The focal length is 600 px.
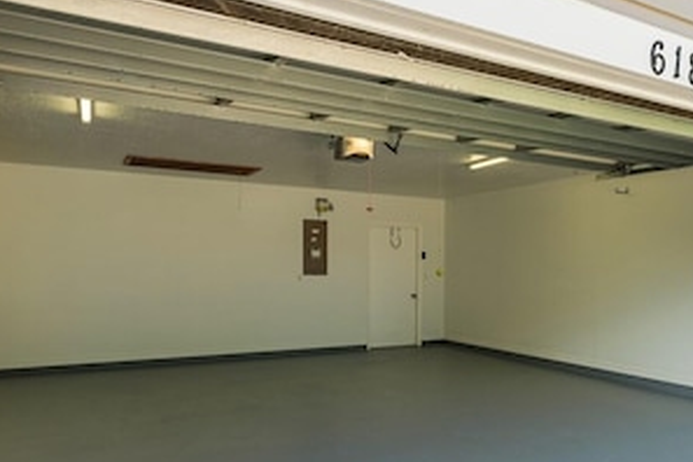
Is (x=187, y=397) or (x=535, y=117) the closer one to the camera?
(x=535, y=117)

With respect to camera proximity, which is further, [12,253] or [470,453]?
[12,253]

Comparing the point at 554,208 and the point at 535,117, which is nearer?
the point at 535,117

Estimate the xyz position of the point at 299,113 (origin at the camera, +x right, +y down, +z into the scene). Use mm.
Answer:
(-257, -775, 4248)

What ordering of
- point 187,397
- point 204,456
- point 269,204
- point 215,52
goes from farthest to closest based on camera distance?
point 269,204 → point 187,397 → point 204,456 → point 215,52

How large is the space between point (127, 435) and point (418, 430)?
228 cm

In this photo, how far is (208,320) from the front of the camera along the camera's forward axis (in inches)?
337

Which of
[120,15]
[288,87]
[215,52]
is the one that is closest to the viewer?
[120,15]

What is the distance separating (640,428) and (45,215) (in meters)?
7.11

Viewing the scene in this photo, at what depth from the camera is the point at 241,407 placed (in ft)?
19.1

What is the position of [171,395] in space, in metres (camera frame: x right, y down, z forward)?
(-1.70, 1.72, 6.44)

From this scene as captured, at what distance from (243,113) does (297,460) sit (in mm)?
2388

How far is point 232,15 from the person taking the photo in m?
1.92

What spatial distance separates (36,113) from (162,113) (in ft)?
3.51

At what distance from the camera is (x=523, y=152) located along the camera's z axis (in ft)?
18.1

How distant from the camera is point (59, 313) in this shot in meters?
7.98

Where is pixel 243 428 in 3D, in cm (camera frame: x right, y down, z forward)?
(-79, 165, 504)

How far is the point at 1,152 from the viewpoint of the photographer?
7315 mm

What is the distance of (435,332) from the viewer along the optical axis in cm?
985

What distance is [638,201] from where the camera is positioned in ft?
20.5

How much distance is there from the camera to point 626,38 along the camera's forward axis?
2.15 metres

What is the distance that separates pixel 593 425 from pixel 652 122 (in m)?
2.97

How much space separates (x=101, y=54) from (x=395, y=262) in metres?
6.66
